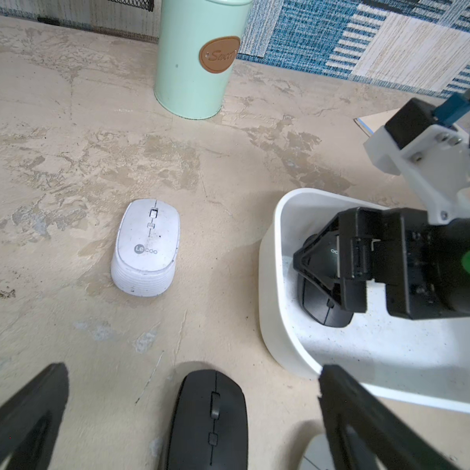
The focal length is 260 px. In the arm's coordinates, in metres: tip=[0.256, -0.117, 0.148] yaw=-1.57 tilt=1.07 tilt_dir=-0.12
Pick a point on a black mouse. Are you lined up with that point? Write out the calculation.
Black mouse: at (206, 443)
Where the gripper would land if lowered vertically: (159, 397)
Offset right in the picture ≈ 0.031 m
Offset up in the picture ≈ -0.025 m
Picture right, in the arm's axes = (cos(yaw), sin(yaw)) = (cos(-1.57), sin(-1.57)) = (0.001, -1.000)
Picture up, in the arm's axes = (-sin(yaw), cos(yaw)) = (1.000, 0.001)
Move = offset right * picture right + offset up * picture up = 0.031 * (0.001, -1.000) + (-0.025) * (1.000, 0.001) = (-0.025, -0.031) m
Goal = tip + move = (0.256, -0.117) + (-0.025, -0.031) = (0.231, -0.148) m
Length of the move = sqrt((-0.025)^2 + (-0.031)^2) = 0.040 m
Lined up (within 0.02 m)? 0.040 >= 0.02, so no
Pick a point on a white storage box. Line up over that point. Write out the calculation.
White storage box: at (452, 364)
Where the gripper would land if lowered vertically: (159, 397)
Offset right in the picture ≈ 0.294 m
Offset up in the picture ≈ 0.030 m
Picture right, in the arm's axes = (cos(yaw), sin(yaw)) = (cos(-1.57), sin(-1.57)) = (0.001, -1.000)
Picture up, in the arm's axes = (-sin(yaw), cos(yaw)) = (1.000, 0.001)
Move = offset right * picture right + offset up * picture up = 0.294 * (0.001, -1.000) + 0.030 * (1.000, 0.001) = (0.030, -0.294) m
Goal = tip + move = (0.256, -0.117) + (0.030, -0.294) = (0.286, -0.411) m
Length of the move = sqrt(0.030^2 + (-0.294)^2) = 0.296 m
Lined up before moving (within 0.02 m)? 0.296 >= 0.02, so no
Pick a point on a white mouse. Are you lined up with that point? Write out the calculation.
White mouse: at (144, 258)
Where the gripper would land if lowered vertically: (159, 397)
Offset right in the picture ≈ -0.024 m
Offset up in the picture ≈ 0.094 m
Picture right, in the arm's axes = (cos(yaw), sin(yaw)) = (cos(-1.57), sin(-1.57)) = (0.001, -1.000)
Picture up, in the arm's axes = (-sin(yaw), cos(yaw)) = (1.000, 0.001)
Move = offset right * picture right + offset up * picture up = -0.024 * (0.001, -1.000) + 0.094 * (1.000, 0.001) = (0.094, 0.024) m
Goal = tip + move = (0.256, -0.117) + (0.094, 0.024) = (0.350, -0.093) m
Length of the move = sqrt(0.094^2 + 0.024^2) = 0.097 m
Lined up (within 0.02 m)? 0.097 >= 0.02, so no
